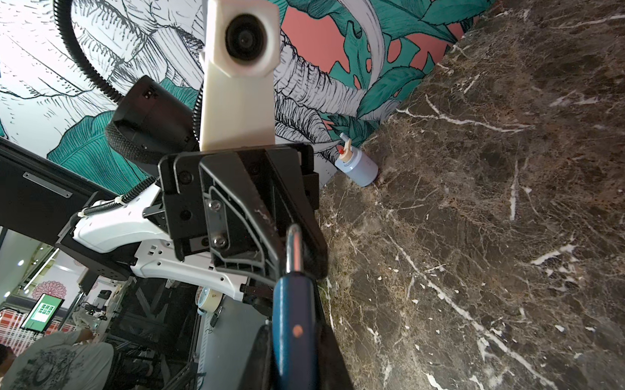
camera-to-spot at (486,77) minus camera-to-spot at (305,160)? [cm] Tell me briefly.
29.0 centimeters.
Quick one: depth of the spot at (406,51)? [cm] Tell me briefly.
I'd say 62.1 centimeters.
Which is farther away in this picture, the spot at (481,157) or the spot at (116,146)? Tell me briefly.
The spot at (481,157), I'd say.
